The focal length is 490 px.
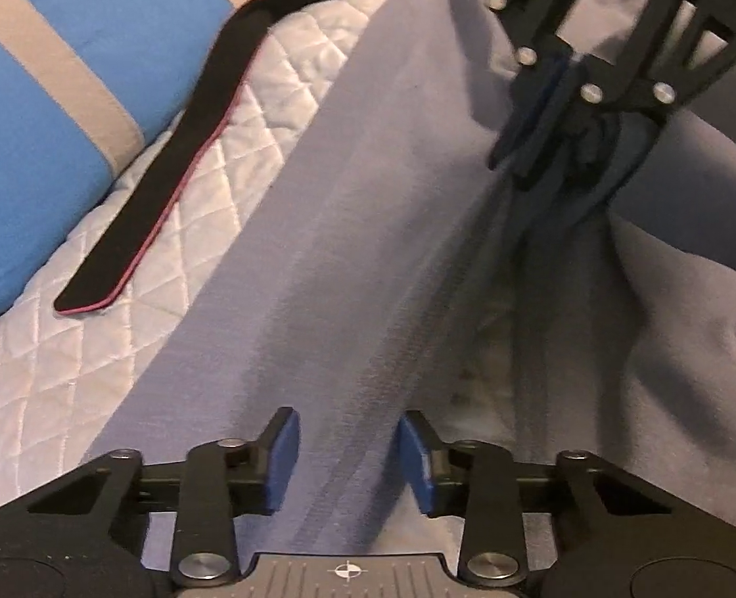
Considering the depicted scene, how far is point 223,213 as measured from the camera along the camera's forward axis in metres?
0.321

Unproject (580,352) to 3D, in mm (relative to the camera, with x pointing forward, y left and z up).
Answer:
(173, -80, -20)

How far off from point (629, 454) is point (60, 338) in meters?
0.328

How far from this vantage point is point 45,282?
0.320m

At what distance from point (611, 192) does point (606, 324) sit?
0.206ft

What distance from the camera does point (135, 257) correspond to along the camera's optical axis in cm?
30.9

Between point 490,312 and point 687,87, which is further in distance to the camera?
point 490,312

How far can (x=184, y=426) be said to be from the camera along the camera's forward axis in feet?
0.672

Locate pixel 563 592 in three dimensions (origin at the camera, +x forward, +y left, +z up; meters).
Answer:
(0.050, -0.025, -0.036)

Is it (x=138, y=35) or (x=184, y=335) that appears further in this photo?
(x=138, y=35)

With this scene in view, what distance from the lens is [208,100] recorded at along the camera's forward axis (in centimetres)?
39.0

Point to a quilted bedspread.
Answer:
(43,411)

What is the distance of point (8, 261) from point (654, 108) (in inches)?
16.67

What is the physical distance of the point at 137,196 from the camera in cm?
34.5

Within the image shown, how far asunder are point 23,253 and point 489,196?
351mm

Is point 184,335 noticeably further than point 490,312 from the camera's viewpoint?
Yes

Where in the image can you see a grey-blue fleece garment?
(351, 232)

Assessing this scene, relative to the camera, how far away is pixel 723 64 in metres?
0.115

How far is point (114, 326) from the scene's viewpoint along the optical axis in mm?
280
